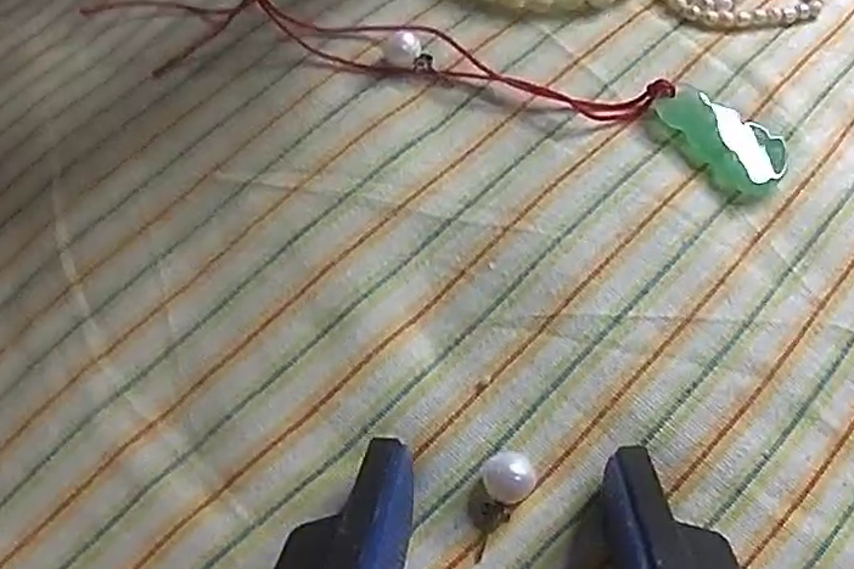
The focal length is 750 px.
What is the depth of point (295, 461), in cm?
12.5
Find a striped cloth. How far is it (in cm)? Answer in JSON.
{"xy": [41, 351], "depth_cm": 13.3}
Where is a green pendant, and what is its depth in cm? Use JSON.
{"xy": [737, 153], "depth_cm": 15.4}
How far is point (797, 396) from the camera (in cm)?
13.0
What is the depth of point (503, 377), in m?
0.132
